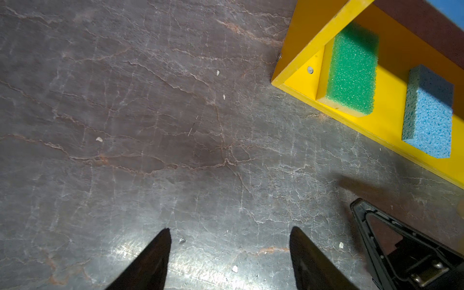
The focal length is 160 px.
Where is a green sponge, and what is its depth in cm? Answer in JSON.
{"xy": [351, 50], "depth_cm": 21.3}
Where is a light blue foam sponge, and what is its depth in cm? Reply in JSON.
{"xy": [423, 85], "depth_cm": 24.7}
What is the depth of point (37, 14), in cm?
16.2
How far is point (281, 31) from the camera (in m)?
0.23
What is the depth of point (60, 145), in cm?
15.4
